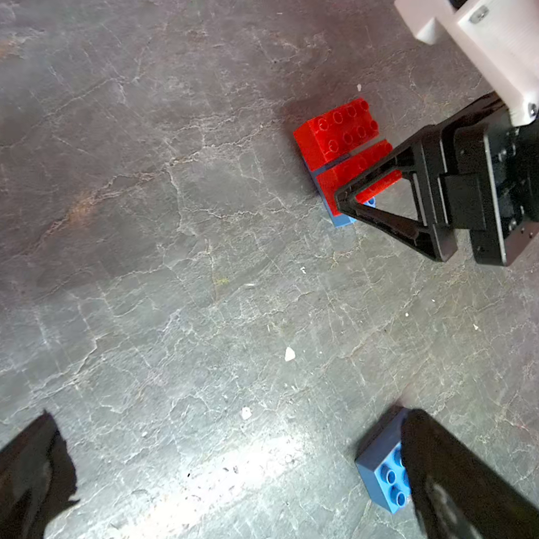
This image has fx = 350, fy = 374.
Pulling a blind down over this picture from the top, which disappears first: the red lego brick @ (343, 128) or the blue lego brick @ (377, 463)?
Answer:
the red lego brick
Which half of the photo would you search to find the blue lego brick @ (377, 463), left or right?
Answer:
right
